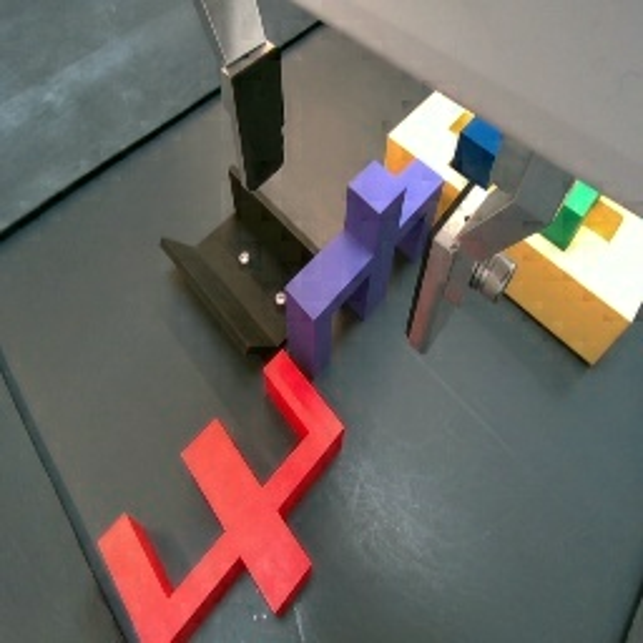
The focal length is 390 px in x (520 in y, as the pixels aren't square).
What is the depth value of the point at [521, 370]? (in inches)
Answer:
12.9 inches
Give me the depth of the point at [26, 219]. (in inches)
Answer:
15.7 inches
Are the camera and the fixture at [239, 272] more than 20 inches apart? Reply YES or NO.
Answer:
NO
